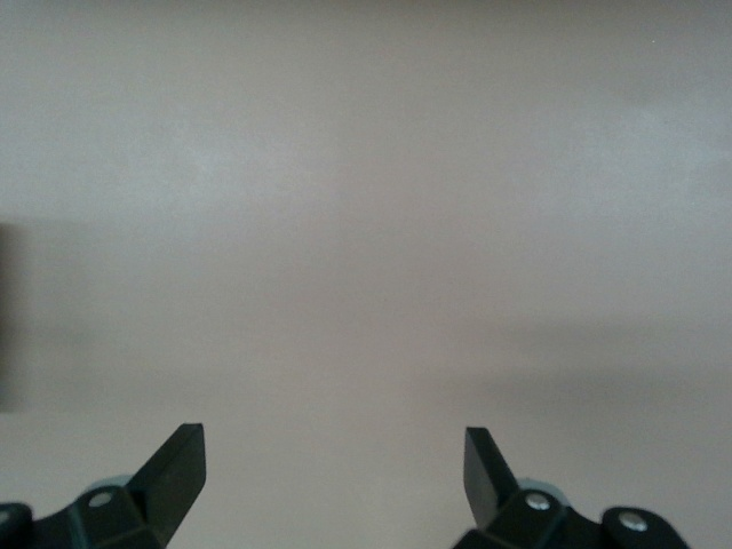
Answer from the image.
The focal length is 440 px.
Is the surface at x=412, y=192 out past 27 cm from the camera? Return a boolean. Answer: true
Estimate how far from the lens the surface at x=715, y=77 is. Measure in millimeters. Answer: Estimated at 508 mm.
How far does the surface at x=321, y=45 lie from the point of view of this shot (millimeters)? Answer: It's 522 mm away.
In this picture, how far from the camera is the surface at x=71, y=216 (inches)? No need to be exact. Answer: 22 in.
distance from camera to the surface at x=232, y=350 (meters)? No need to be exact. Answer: I'd estimate 0.57 m.
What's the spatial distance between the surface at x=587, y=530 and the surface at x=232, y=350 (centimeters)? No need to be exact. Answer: Best guess: 52 cm.
